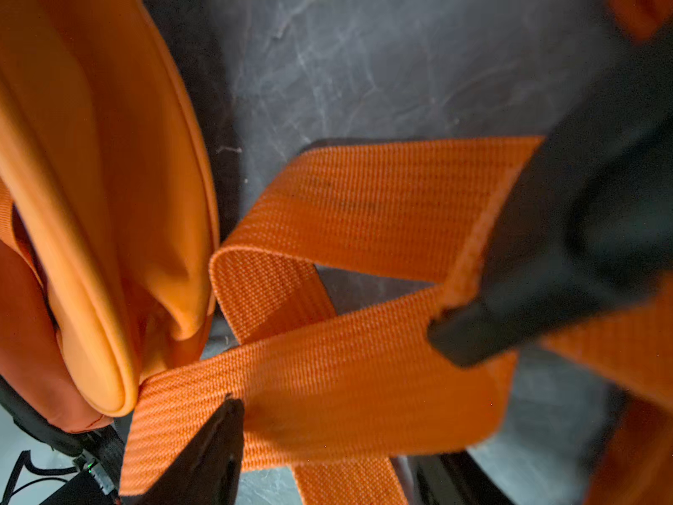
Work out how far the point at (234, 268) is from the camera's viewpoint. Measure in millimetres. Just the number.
97
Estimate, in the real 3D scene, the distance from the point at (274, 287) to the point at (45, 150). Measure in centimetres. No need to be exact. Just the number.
7
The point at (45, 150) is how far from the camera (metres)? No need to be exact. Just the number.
0.07
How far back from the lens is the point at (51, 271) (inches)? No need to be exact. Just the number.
3
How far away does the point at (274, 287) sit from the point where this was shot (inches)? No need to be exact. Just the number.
4
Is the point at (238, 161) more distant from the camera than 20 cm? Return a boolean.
False
